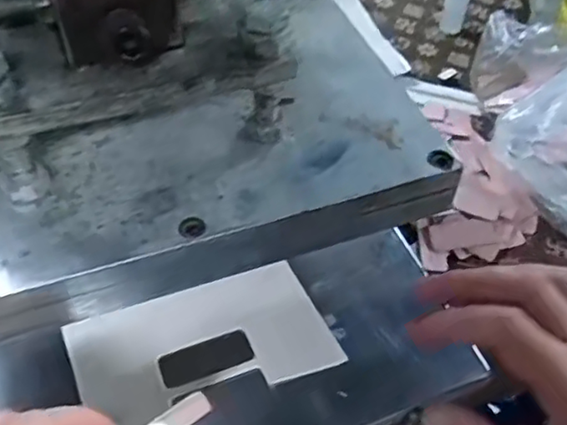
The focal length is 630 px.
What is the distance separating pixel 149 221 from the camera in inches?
11.31

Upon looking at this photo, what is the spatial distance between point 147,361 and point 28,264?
96 millimetres

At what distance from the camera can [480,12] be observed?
0.718 m

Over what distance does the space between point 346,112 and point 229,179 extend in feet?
0.253

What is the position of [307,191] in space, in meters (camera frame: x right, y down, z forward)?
(0.012, -0.010, 0.302)

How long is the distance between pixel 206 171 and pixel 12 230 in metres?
0.089

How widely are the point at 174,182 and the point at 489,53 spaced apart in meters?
0.411

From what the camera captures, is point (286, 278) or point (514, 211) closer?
point (286, 278)

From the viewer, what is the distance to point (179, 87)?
0.277m

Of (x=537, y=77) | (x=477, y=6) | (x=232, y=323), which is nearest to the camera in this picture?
(x=232, y=323)

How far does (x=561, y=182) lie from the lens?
0.478 meters

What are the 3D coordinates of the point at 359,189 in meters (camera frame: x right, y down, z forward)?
(0.037, -0.011, 0.303)

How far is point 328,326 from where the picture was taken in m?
0.356

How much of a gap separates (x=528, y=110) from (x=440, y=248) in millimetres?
123

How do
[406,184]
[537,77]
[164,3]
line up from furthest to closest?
[537,77], [406,184], [164,3]

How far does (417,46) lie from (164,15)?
45.3 centimetres

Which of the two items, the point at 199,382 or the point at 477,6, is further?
the point at 477,6

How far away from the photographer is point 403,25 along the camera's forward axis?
689 mm

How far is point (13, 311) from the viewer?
265 millimetres

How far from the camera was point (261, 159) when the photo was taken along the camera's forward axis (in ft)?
1.021

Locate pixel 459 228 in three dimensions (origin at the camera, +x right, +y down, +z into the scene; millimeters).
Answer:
(138, 12, 486)

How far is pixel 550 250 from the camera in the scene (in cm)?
49.6

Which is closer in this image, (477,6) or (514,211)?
(514,211)
